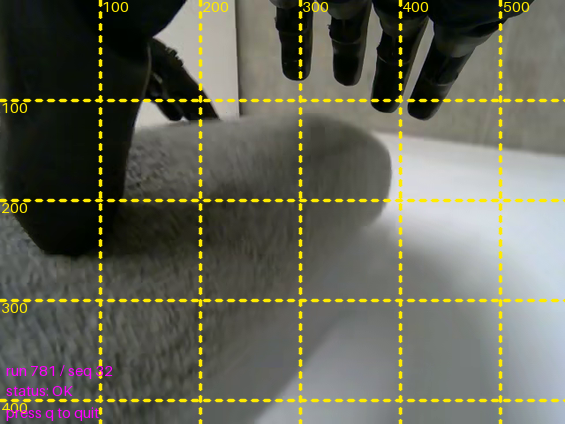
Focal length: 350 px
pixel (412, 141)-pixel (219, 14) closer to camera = pixel (412, 141)
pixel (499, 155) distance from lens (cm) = 49.8
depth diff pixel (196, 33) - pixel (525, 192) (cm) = 36.3
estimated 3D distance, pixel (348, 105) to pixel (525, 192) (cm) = 37.4
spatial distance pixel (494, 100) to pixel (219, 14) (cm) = 60.2
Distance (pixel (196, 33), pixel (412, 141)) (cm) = 51.7
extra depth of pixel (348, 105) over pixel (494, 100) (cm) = 17.3
